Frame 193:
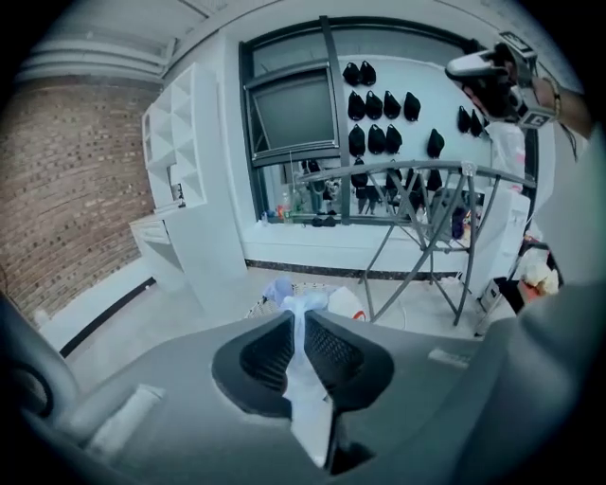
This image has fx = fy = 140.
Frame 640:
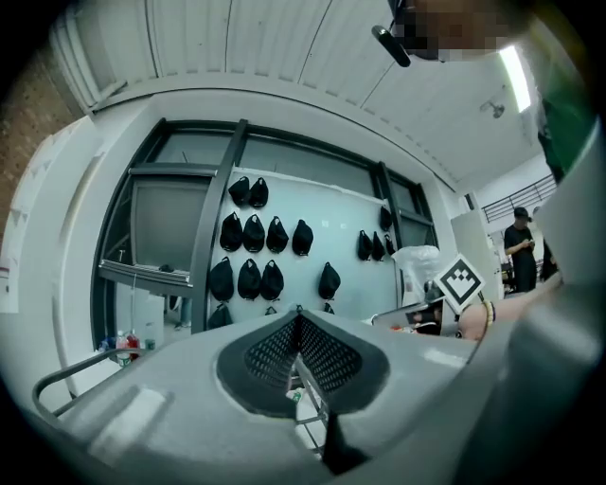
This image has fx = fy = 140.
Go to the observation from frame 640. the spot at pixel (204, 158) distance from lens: 110.0 cm
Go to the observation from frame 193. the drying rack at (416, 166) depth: 37.3 cm
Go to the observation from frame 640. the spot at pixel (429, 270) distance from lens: 64.1 cm
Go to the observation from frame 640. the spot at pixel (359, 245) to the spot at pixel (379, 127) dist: 143.7 cm
